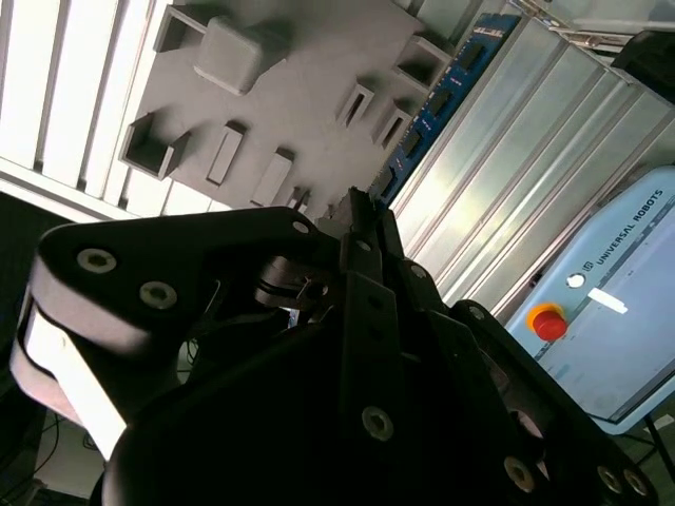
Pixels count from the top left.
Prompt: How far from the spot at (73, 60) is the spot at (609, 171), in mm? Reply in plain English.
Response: Measured point to point, the spot at (609, 171) and the spot at (73, 60) are 471mm apart.

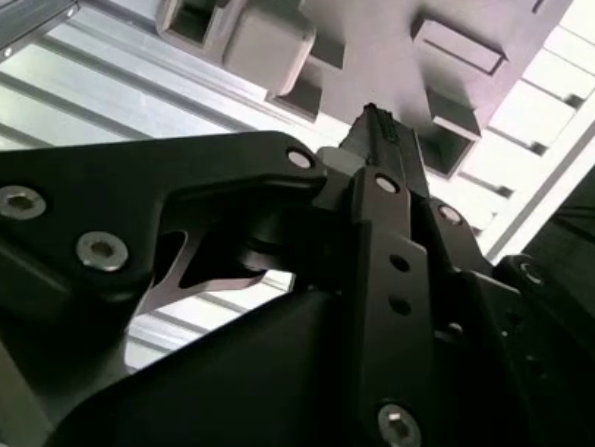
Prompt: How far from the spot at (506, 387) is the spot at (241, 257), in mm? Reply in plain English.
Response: Measured point to point, the spot at (241, 257) and the spot at (506, 387) are 53mm apart.

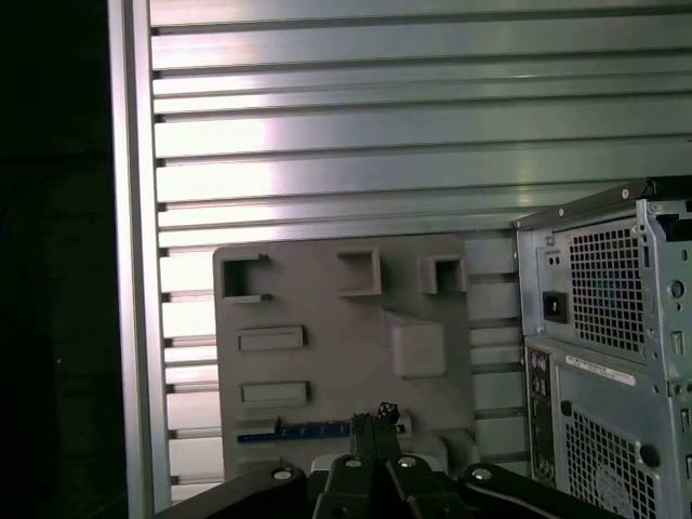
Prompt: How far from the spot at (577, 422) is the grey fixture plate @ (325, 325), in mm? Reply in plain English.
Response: Measured point to point, the grey fixture plate @ (325, 325) and the spot at (577, 422) are 199mm apart.

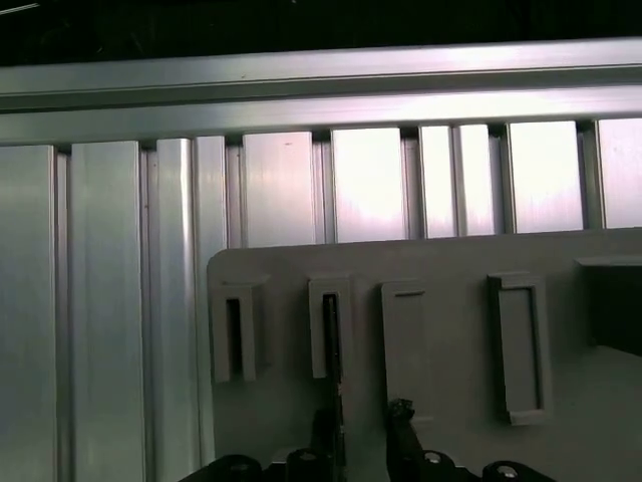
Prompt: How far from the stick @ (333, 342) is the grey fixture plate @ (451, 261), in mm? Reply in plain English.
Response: Measured point to point, the grey fixture plate @ (451, 261) and the stick @ (333, 342) are 60mm apart.

